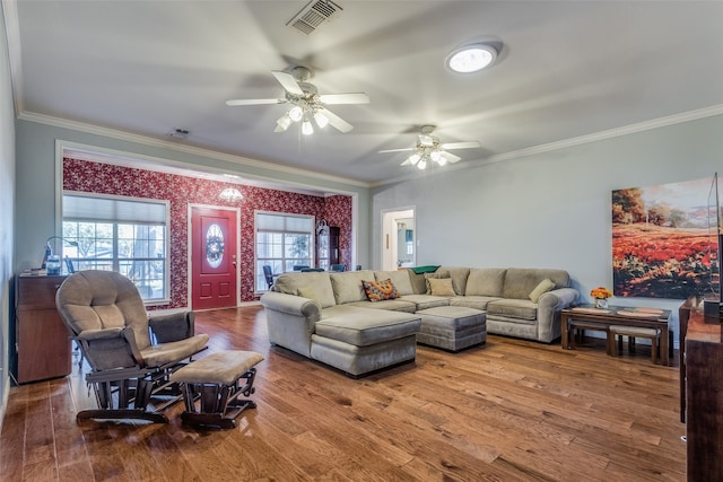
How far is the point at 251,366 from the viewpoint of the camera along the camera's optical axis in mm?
2422

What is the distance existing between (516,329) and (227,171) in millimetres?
4674

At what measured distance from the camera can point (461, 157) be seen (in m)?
5.56

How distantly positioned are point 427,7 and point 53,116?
4.09 m

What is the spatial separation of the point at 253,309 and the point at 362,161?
371 cm

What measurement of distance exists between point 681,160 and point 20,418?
6.50 metres

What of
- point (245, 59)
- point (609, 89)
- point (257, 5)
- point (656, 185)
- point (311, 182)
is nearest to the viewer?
point (257, 5)

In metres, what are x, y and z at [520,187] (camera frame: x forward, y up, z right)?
(5.21, 0.81, 2.42)

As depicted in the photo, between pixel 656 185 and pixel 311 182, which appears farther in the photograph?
pixel 311 182

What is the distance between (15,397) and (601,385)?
4.71 m

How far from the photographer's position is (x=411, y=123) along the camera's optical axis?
4.04 meters

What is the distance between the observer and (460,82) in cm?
305

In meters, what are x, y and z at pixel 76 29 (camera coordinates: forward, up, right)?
(2.32, 1.44, -1.94)

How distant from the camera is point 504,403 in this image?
252 cm

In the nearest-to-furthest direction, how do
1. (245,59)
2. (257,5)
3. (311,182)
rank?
(257,5) → (245,59) → (311,182)

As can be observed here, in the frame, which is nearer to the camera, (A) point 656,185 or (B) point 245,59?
(B) point 245,59

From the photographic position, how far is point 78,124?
3.90 m

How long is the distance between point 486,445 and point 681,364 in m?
1.54

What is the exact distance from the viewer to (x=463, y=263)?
586 cm

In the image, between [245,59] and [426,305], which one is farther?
[426,305]

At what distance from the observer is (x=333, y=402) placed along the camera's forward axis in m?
2.56

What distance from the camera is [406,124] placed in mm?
4070

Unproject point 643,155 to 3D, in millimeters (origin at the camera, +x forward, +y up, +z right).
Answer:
(4113, 1036, 3401)
